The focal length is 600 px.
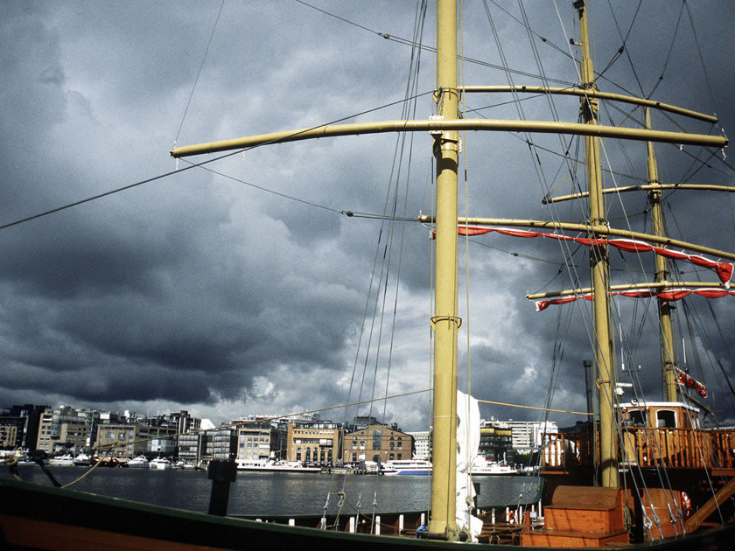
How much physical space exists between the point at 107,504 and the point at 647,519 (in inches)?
411

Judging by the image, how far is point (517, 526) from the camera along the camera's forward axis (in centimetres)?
1354

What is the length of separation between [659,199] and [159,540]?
112 feet

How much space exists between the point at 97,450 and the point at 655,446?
14927 mm

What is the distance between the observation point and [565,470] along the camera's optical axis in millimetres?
19758

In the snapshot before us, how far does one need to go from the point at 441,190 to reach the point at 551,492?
14.8 metres

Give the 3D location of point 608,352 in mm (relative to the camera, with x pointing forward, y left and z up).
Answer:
(18074, -7257, -2333)

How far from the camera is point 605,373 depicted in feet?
59.1

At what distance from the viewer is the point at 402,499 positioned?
248 ft

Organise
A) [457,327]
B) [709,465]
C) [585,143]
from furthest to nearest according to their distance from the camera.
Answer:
[585,143], [709,465], [457,327]

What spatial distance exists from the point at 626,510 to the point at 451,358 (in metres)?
8.21

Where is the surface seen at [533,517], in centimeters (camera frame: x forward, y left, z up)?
(1941, -536, -783)

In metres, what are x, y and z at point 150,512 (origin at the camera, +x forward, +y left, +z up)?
(5.85, 2.12, -2.32)

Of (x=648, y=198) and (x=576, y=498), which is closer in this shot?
(x=576, y=498)

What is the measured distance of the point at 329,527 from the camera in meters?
13.6

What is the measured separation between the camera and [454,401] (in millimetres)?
8989

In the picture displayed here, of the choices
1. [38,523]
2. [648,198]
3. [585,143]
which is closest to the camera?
[38,523]

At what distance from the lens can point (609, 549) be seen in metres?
8.77

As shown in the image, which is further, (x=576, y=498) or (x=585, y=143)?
(x=585, y=143)

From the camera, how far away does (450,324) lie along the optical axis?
9341 mm

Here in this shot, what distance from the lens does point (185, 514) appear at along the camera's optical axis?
5.94 metres

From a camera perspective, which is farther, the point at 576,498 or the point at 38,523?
the point at 576,498

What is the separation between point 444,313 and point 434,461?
2235 millimetres
